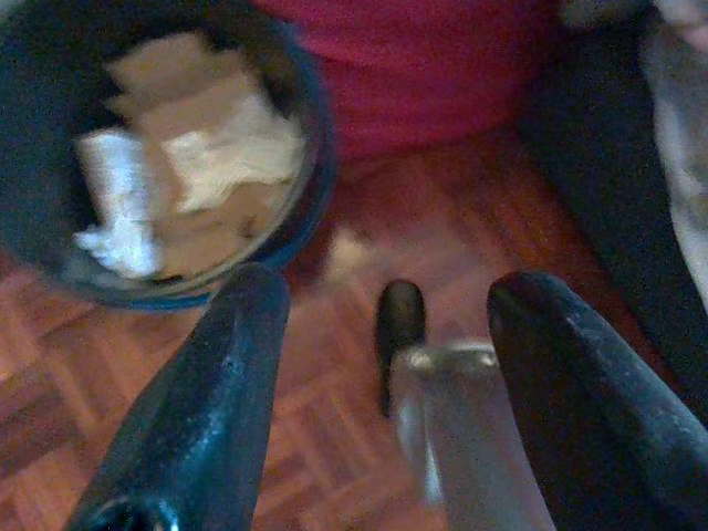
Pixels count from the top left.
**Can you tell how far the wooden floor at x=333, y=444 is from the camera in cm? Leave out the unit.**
59.9

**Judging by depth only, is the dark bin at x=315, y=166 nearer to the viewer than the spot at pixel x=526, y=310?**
no

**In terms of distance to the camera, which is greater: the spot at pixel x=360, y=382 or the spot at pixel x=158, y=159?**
spot at pixel x=360, y=382

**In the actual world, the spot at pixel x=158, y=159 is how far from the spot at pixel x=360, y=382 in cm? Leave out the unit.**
37.3

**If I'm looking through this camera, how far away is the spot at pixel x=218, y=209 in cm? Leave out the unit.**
43.8

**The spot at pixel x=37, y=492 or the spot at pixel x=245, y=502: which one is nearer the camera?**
spot at pixel x=245, y=502

